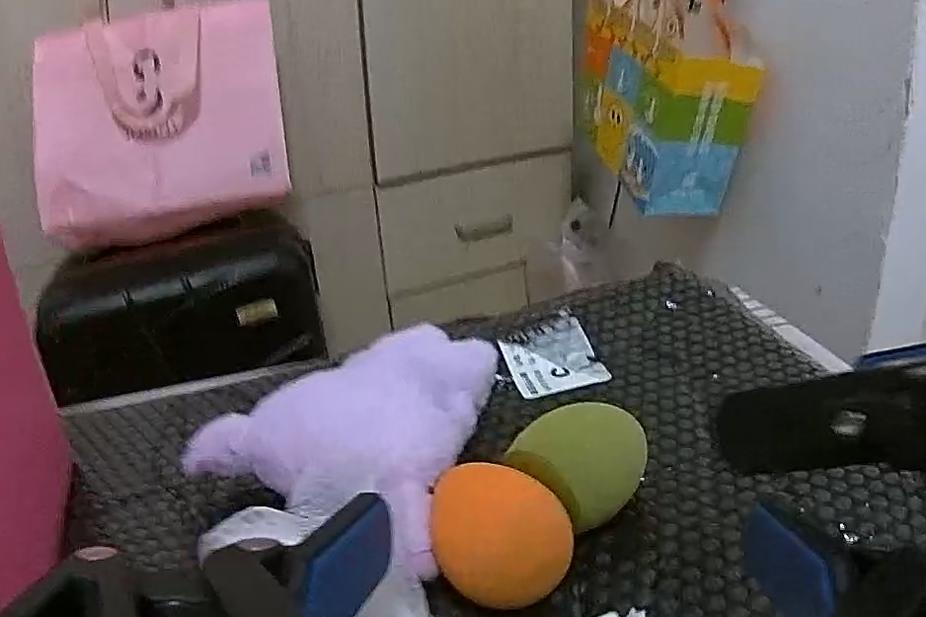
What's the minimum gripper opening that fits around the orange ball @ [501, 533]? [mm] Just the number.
41
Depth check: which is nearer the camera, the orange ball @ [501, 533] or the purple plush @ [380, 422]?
orange ball
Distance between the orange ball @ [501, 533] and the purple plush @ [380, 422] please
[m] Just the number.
0.065
